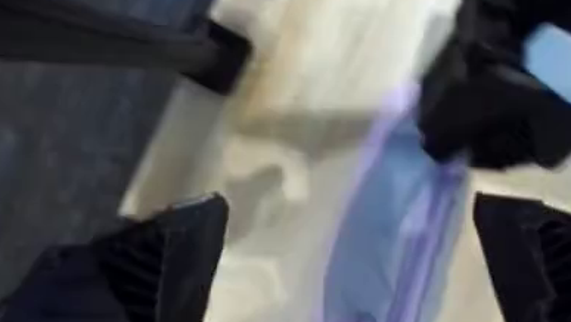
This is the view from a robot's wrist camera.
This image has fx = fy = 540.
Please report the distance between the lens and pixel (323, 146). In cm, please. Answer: 41.4 centimeters
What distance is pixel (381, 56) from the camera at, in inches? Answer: 15.6 inches
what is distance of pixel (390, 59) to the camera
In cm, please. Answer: 39.6 centimeters
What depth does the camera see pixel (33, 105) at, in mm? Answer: 1404 millimeters
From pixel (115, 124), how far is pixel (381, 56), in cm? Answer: 109.7 centimeters
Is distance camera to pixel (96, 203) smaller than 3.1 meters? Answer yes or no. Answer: yes
